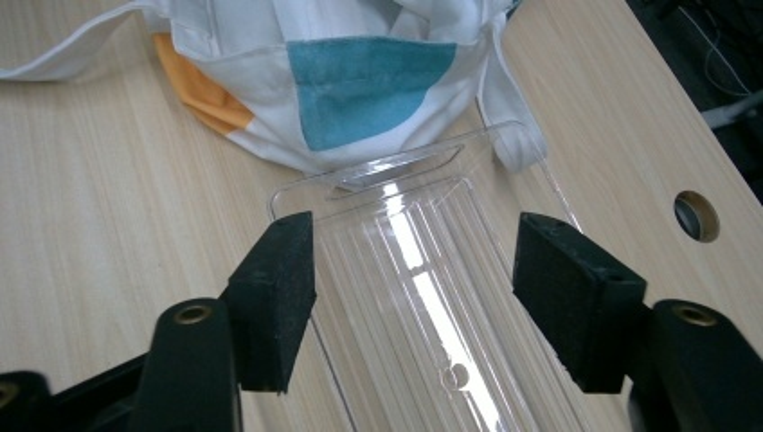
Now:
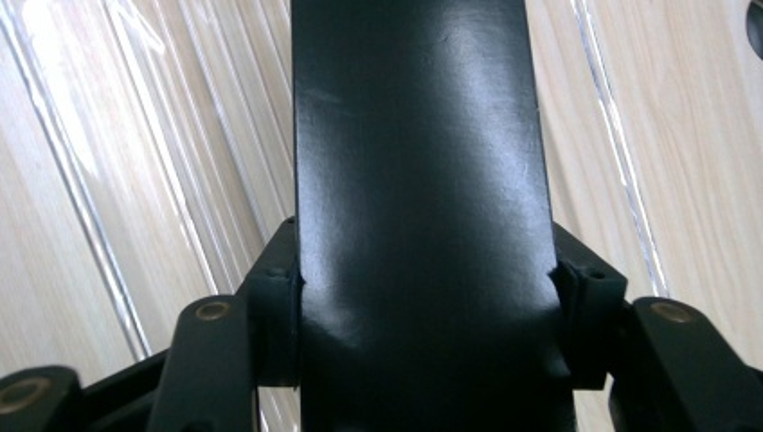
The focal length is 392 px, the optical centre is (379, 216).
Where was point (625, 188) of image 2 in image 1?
hidden
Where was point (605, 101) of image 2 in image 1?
hidden
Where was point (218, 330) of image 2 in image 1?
on the gripper
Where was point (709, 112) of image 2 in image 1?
[671, 278]
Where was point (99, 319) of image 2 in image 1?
out of view
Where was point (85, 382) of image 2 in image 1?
out of view
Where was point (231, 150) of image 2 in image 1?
[359, 344]
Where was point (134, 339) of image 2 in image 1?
out of view
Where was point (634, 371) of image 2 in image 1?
on the gripper
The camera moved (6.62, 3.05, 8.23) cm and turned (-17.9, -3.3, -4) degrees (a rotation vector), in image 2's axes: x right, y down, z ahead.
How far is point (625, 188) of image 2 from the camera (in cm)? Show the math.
Match in image 1: hidden, so can't triangulate
Estimated depth ≈ 21.7 cm
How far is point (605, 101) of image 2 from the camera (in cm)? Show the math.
Match in image 1: hidden, so can't triangulate
Estimated depth ≈ 21.4 cm
